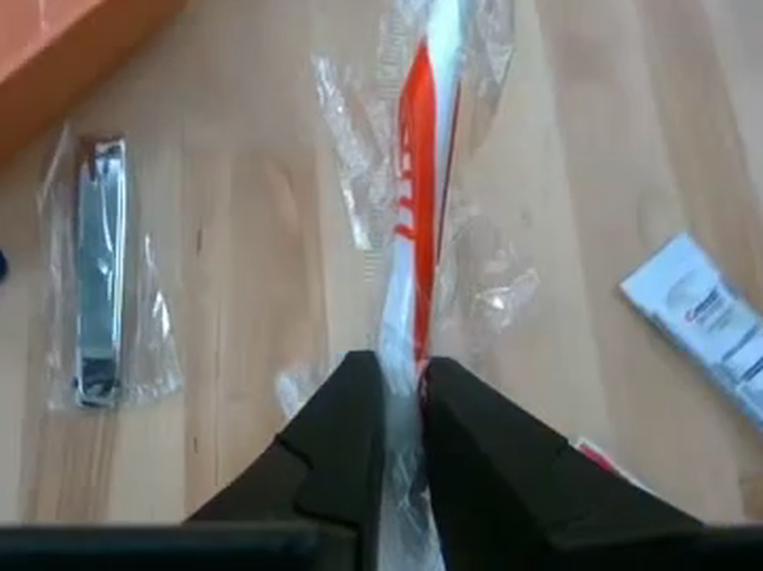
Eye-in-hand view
To fit around the bagged nail clipper at <113, 364>, the fingers should spread 32 mm.
At full length, the bagged nail clipper at <113, 364> measures close to 87 mm.
